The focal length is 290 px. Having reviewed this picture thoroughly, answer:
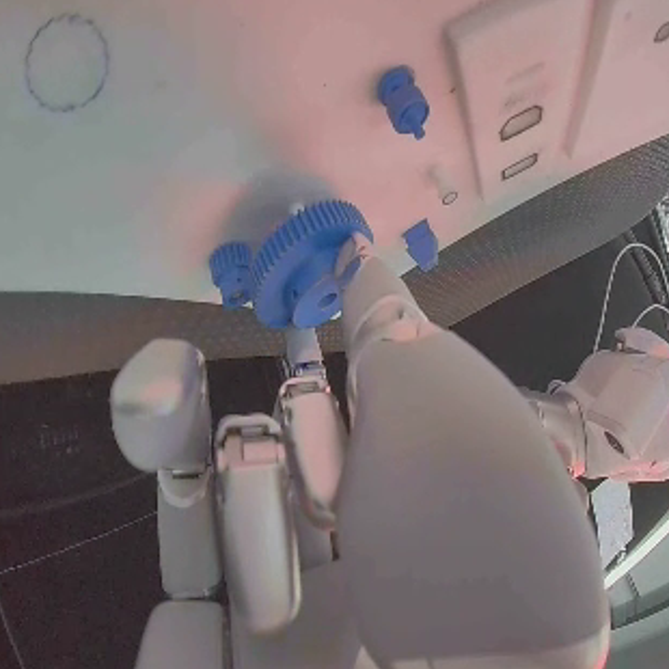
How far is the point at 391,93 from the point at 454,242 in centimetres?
17.3

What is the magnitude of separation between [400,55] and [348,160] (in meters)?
0.044

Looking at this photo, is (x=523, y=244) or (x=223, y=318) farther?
(x=523, y=244)

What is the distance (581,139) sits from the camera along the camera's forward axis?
123mm

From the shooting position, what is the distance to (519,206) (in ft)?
0.681

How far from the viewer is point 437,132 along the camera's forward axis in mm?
119

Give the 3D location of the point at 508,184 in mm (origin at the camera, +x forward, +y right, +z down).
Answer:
(156, 106, -80)

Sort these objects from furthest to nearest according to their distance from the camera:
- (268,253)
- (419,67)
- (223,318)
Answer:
(223,318) → (268,253) → (419,67)

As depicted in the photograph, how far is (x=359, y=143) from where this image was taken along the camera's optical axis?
0.114 metres

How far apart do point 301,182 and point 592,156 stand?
0.206m

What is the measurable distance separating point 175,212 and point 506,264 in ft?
1.247

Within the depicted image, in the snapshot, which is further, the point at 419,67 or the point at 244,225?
the point at 244,225

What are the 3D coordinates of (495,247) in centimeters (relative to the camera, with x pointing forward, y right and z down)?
(27.7, 16.8, -8.0)

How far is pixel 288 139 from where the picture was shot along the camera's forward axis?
101 mm

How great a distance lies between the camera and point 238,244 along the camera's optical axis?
13.9 centimetres

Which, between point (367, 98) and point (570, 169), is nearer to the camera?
point (367, 98)

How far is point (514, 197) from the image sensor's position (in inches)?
7.60

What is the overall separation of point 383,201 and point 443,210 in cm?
5.4

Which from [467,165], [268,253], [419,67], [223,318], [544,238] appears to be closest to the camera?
[419,67]

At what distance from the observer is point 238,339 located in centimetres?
26.9

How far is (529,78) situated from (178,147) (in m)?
0.132

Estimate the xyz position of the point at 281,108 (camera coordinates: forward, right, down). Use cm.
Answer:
(8.9, -1.9, -6.1)

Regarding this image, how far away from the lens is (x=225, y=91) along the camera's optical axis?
0.076 m
